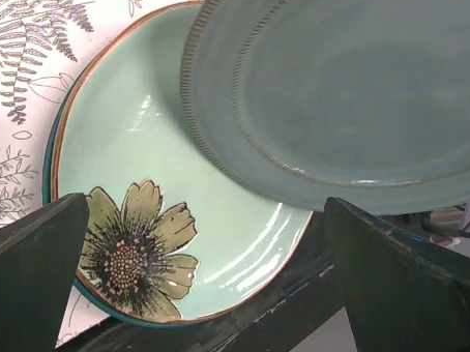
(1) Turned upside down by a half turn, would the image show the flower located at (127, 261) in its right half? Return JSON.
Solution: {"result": "yes"}
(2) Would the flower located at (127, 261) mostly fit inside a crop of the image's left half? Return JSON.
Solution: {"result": "yes"}
